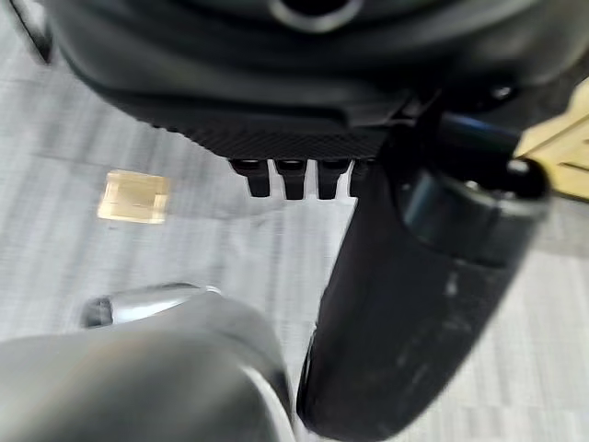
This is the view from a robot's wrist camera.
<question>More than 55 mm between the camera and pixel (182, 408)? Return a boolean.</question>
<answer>true</answer>
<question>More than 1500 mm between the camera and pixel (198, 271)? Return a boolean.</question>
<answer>false</answer>
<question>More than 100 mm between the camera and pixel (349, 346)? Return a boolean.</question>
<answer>false</answer>
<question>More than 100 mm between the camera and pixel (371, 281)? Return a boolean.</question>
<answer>false</answer>
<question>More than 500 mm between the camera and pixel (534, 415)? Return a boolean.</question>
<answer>true</answer>
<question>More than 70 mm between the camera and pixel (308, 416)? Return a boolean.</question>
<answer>true</answer>
